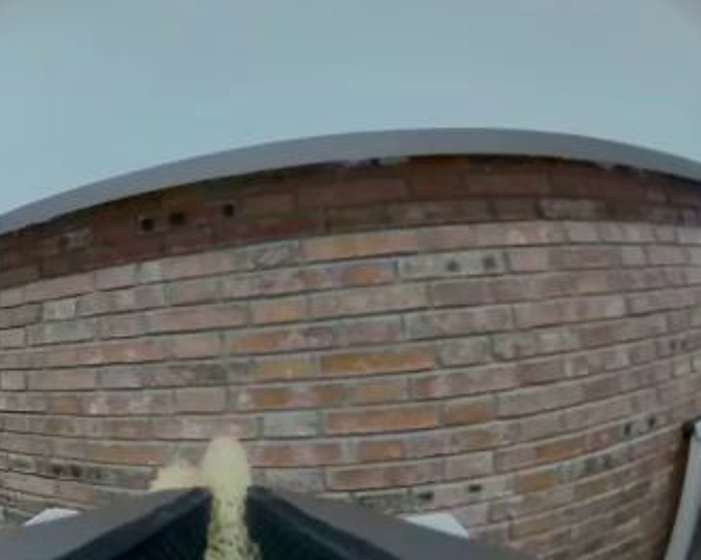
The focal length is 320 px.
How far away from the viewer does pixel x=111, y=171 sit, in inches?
19.6 inches
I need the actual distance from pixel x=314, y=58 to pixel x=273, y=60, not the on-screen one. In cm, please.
7.9 centimeters
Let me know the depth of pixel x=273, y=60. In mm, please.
586 millimeters
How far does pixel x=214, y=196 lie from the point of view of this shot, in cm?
65.3 centimeters
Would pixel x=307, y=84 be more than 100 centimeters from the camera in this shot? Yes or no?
No
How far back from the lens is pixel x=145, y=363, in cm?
56.3 centimeters
